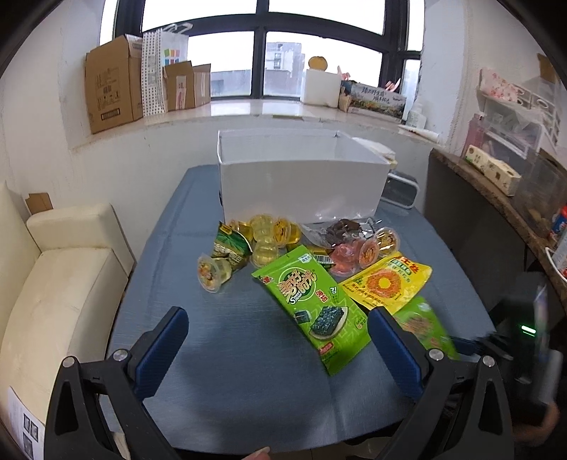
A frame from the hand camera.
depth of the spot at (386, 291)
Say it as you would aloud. Twenty-five centimetres
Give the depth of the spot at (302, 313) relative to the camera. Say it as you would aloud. Twenty-two centimetres
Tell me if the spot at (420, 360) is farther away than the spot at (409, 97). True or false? False
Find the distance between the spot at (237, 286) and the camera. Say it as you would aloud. Twenty-seven centimetres
